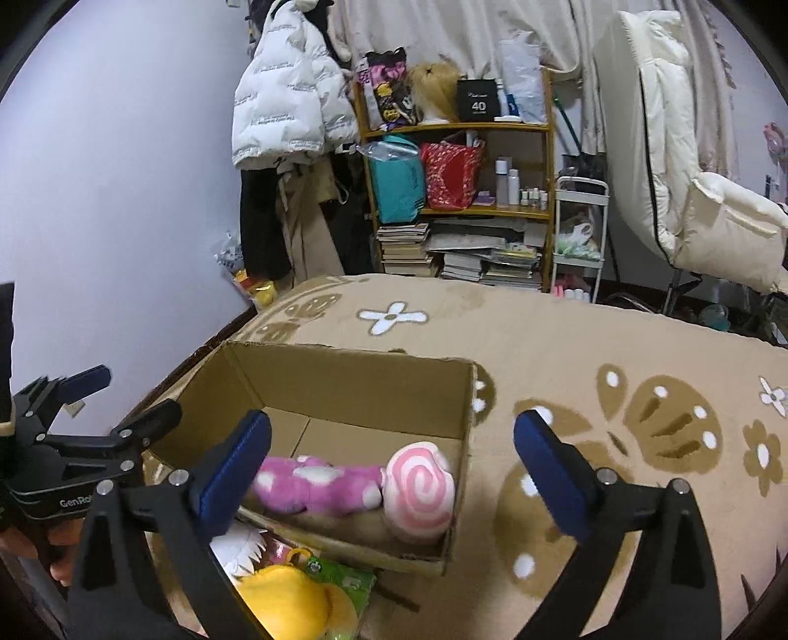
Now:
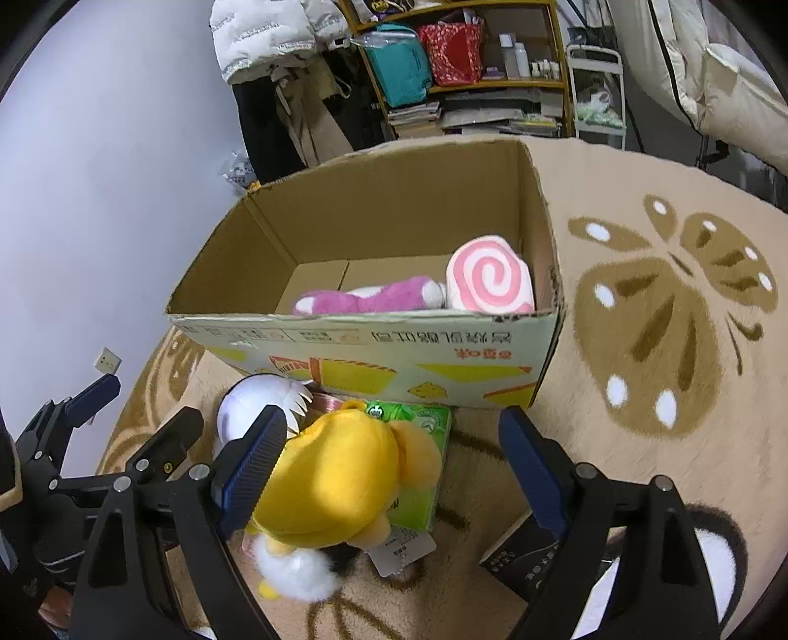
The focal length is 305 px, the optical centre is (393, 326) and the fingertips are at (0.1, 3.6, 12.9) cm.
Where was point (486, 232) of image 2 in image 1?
[429, 430]
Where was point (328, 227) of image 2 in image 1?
[295, 391]
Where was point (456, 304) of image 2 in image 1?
[391, 502]
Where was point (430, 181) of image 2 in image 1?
[387, 382]
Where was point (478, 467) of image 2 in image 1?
[393, 616]
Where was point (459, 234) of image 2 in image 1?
[408, 421]
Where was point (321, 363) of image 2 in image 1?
[275, 531]
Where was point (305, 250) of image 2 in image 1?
[273, 398]
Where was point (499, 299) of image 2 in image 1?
[424, 506]
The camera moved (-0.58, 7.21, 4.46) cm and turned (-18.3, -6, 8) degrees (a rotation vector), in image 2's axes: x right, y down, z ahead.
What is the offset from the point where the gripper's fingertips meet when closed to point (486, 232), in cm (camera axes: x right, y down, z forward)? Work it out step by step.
Match in image 1: (429, 430)
Lens distortion: too large to triangulate
Depth by eye: about 24.0 cm
Right of the camera: about 7.9 cm
Down from the camera: about -8.0 cm
Offset = (right, down, depth) - fingertips = (7.9, -8.0, 24.0) - (0.1, 3.6, 12.9) = (7.8, -11.6, 11.1) cm
Between the fingers? no
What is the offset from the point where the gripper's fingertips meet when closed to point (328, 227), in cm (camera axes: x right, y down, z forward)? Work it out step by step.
Match in image 1: (295, 391)
Lens distortion: too large to triangulate
Depth by eye: about 27.2 cm
Right of the camera: about -6.1 cm
Down from the camera: about -9.3 cm
Offset = (right, down, depth) - fingertips = (-6.1, -9.3, 27.2) - (0.1, 3.6, 12.9) = (-6.2, -12.9, 14.3) cm
Between the fingers? no
